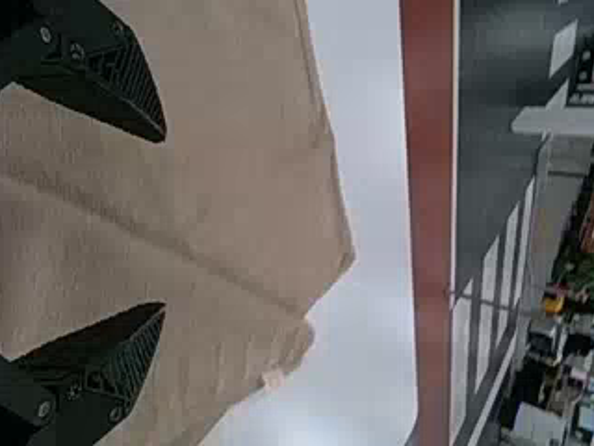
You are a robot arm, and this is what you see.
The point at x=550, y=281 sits 8.612 metres from the camera.
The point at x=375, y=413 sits 0.664 metres from the camera.
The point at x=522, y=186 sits 5.196 metres from the camera.
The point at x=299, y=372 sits 0.466 metres from the camera.
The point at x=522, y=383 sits 7.501 metres from the camera.
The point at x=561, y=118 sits 4.151 metres from the camera.
